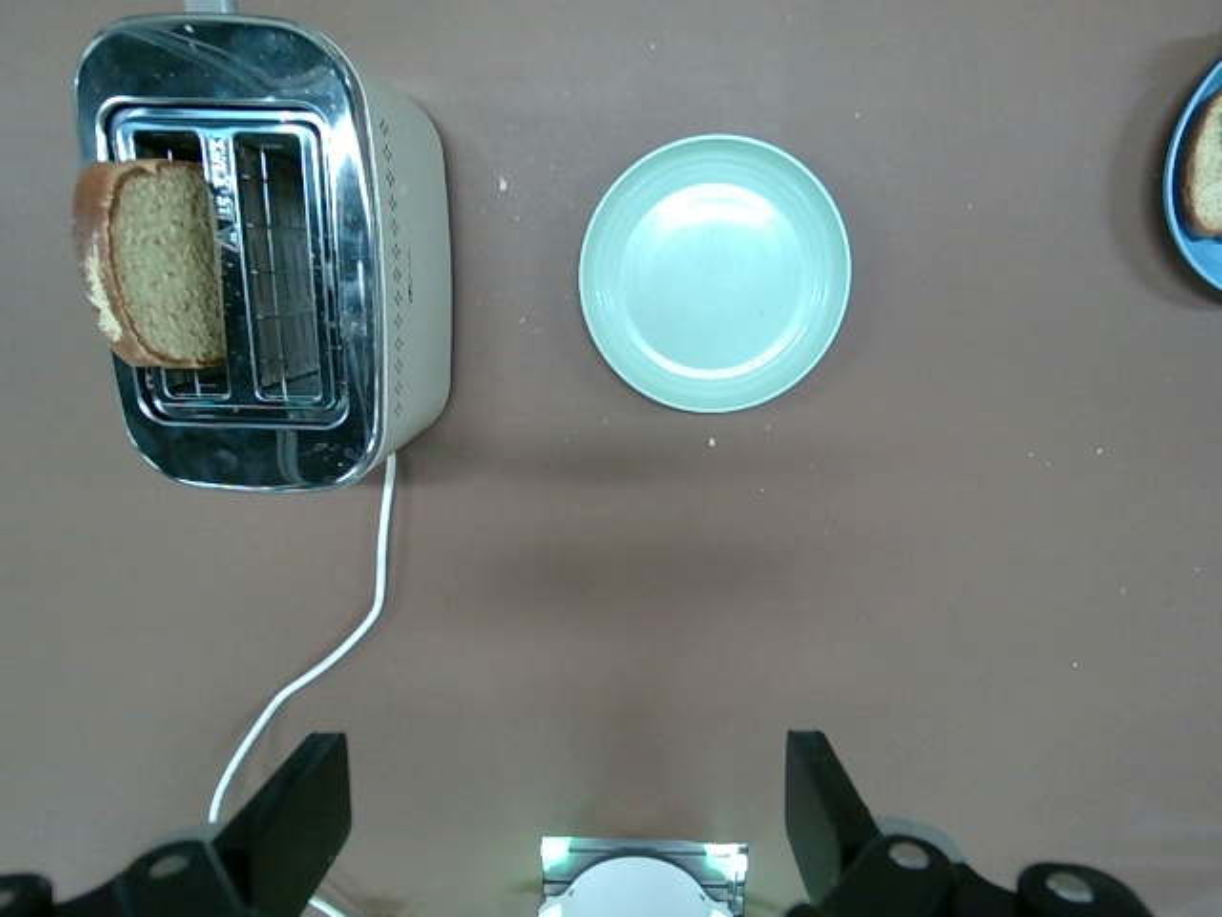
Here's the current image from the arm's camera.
Where in 3D space is the bread slice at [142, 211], relative to the camera? Use the camera axes x right, y down, z forward and give the answer in meters.
(-0.235, -0.126, 0.363)

Output the position of the toaster relative to the camera: x, y, z in meters, axes x right, y down, z forward.
(-0.151, -0.152, 0.381)

